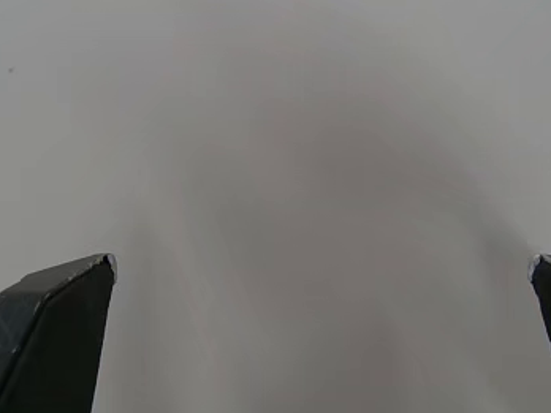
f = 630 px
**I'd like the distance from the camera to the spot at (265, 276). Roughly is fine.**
13 centimeters

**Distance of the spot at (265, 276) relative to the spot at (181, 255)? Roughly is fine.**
2 centimeters

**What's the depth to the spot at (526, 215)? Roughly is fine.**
12 centimeters

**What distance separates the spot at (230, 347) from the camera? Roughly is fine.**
13 centimeters

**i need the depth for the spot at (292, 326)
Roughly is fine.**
13 centimeters

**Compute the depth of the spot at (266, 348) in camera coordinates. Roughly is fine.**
13 centimeters

